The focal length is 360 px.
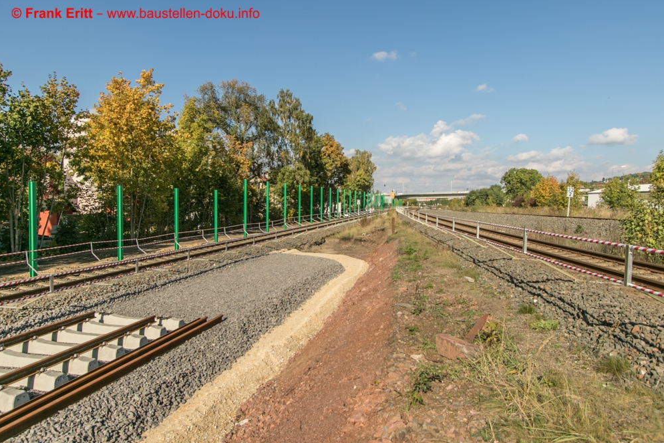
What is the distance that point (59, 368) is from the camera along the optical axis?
5.91 meters

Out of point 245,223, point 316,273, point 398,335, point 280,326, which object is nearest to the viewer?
point 398,335

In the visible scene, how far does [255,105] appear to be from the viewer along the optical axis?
150 ft

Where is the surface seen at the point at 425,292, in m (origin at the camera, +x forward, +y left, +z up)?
(8.70, -2.25, -1.70)

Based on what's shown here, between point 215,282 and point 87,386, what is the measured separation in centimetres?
741

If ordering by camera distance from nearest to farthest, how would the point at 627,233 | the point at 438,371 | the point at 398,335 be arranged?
the point at 438,371 → the point at 398,335 → the point at 627,233

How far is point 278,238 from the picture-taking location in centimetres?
2566

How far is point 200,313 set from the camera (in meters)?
9.31

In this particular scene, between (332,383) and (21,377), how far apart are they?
4.68 m

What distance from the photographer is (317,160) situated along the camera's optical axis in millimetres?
47843

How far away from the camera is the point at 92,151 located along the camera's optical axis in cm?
1737

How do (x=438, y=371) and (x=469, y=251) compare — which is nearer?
(x=438, y=371)

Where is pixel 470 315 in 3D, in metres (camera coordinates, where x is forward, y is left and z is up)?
(6.70, -2.56, -1.73)

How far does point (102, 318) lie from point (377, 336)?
6.33 meters

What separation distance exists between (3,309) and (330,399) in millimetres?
8207

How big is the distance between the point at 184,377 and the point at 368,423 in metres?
3.66

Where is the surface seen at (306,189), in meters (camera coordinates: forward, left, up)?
(43.81, 3.12, 3.88)

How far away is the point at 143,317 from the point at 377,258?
1365 cm

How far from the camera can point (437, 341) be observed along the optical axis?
5.31 meters

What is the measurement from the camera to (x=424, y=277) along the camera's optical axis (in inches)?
404

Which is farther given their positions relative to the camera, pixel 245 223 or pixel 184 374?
pixel 245 223

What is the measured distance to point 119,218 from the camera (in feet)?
47.2

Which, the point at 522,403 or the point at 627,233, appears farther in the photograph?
the point at 627,233
